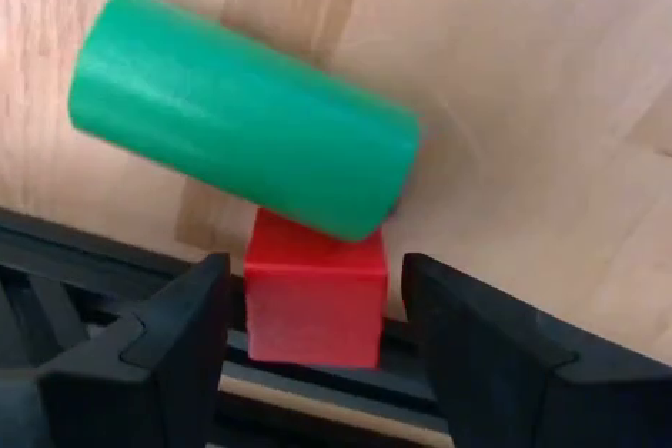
the on-screen vertical direction for getting the green cylinder to the red cube located at (x=317, y=301) is down
The correct sideways move for the gripper to avoid the green cylinder is to the right.
